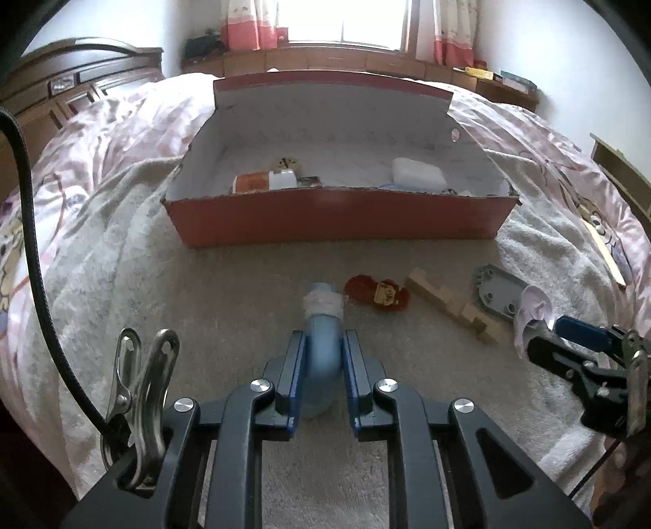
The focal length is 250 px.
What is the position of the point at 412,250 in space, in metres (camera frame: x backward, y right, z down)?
(-0.183, 0.066, -0.018)

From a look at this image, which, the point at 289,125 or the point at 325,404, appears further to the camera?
the point at 289,125

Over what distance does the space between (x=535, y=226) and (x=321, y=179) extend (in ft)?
0.846

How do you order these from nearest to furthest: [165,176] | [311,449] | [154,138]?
[311,449]
[165,176]
[154,138]

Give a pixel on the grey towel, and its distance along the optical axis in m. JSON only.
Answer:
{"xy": [244, 293], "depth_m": 0.156}

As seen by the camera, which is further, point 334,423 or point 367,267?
point 367,267

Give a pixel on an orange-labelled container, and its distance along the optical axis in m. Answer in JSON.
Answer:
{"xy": [261, 181], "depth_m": 0.156}

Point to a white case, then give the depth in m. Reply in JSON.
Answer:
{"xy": [417, 173], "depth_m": 0.204}

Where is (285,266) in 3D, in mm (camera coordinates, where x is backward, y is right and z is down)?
(-169, -28, -5)

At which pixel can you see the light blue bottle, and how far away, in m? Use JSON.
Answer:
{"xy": [322, 358], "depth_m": 0.103}

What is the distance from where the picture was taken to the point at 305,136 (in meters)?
0.267

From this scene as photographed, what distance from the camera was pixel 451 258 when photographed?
181 millimetres

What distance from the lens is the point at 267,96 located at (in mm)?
216

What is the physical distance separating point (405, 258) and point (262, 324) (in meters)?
0.111

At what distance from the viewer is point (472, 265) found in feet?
0.587

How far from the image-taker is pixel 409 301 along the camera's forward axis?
15.8 cm

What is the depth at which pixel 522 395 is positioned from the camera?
4.69 inches

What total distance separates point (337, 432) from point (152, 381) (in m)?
0.094

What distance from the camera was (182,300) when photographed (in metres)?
0.149

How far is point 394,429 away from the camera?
0.197 feet

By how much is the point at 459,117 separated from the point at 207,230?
47.4 cm
